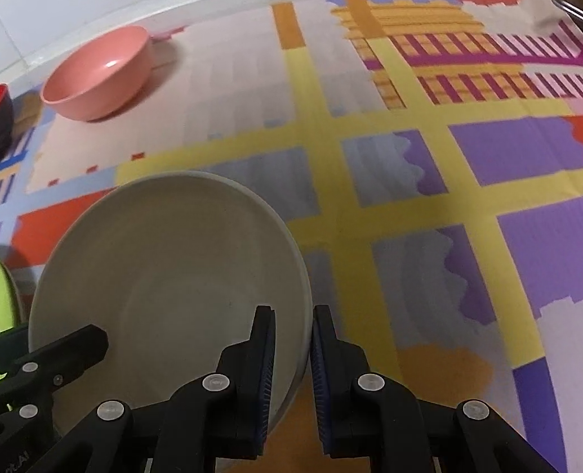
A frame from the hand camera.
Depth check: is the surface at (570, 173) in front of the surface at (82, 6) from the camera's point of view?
Yes.

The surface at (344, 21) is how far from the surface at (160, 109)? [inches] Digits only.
8.6

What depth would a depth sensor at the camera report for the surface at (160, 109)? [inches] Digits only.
11.5

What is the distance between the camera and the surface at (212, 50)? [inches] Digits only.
12.9

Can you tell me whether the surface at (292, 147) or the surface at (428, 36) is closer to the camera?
surface at (292, 147)

